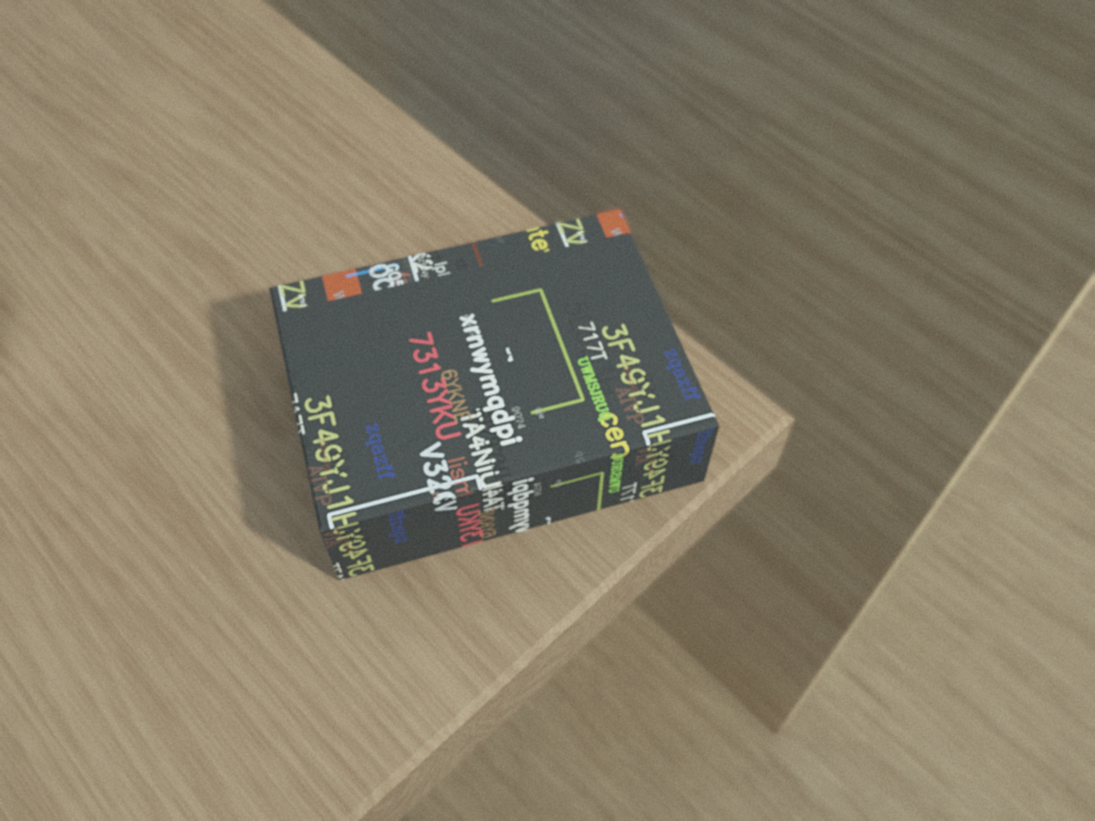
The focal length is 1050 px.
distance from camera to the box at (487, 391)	25.0 centimeters.
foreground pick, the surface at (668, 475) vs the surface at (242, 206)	The surface at (668, 475).
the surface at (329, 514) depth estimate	23.2 centimeters.
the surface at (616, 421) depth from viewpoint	24.6 centimeters.
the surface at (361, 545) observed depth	24.2 centimeters.
